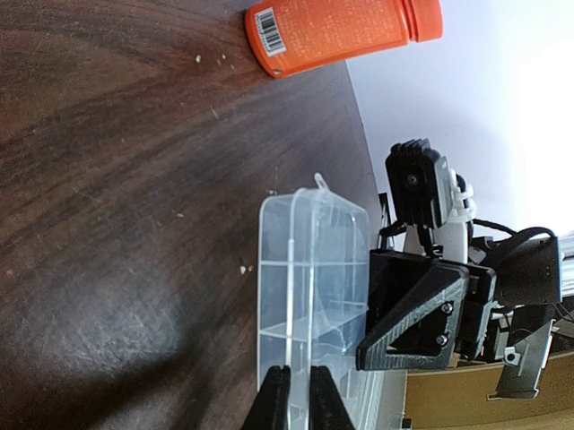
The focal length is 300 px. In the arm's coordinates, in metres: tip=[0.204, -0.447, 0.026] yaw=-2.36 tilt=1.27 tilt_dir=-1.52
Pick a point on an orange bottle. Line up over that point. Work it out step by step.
Orange bottle: pixel (296, 36)
Going straight down, the gripper lands at: (298, 380)
Gap right in the image ≈ -0.008 m
Gap up in the image ≈ 0.162 m
Image right, in the arm's axes = (cos(yaw), sin(yaw)) = (cos(-2.36), sin(-2.36)) = (-0.710, -0.704)
Image up, in the arm's axes = (-sin(yaw), cos(yaw)) = (0.704, -0.710)
Move = gap right * image right + gap up * image up = -0.008 * (-0.710, -0.704) + 0.162 * (0.704, -0.710) = (0.120, -0.109) m
Goal = tip + move = (0.204, -0.447) + (0.120, -0.109) = (0.324, -0.556) m
Length of the move = sqrt(0.120^2 + (-0.109)^2) = 0.162 m
Already lined up (within 0.02 m)? 0.162 >= 0.02, so no
